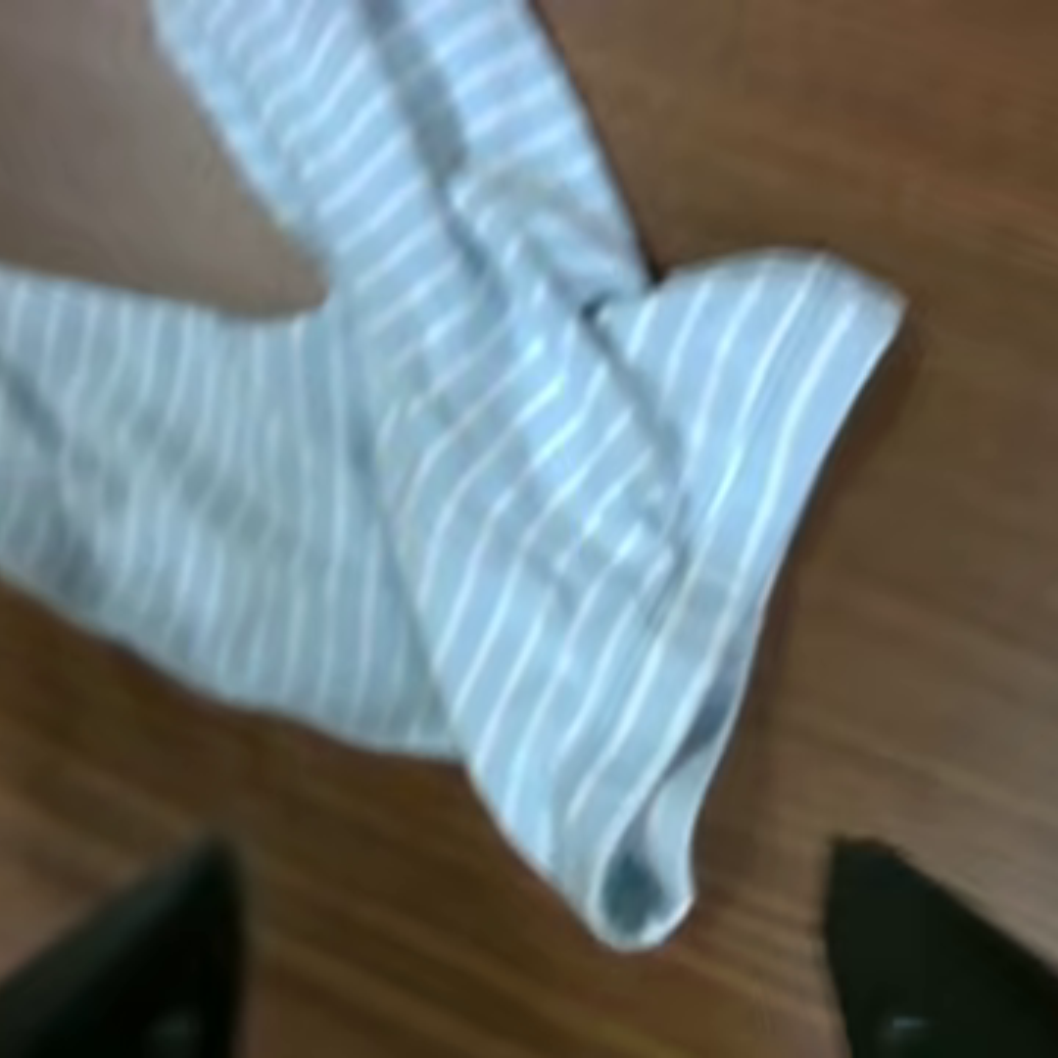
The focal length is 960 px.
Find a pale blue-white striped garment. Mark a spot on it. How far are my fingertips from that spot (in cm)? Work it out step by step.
Where the fingertips would meet: at (553, 875), depth: about 9.5 cm
Pale blue-white striped garment: at (418, 504), depth: about 25.2 cm
Forward = object depth - fingertip depth = 25.2 - 9.5 = 15.7 cm
Right of the fingertips: about -3.6 cm
Down from the fingertips: about -4.1 cm
Total distance = sqrt(forward^2 + right^2 + down^2) = sqrt(15.7^2 + (-3.6)^2 + (-4.1)^2) = 16.6 cm
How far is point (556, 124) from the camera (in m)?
0.232
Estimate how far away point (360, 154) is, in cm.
23.7
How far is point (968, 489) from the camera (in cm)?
22.6
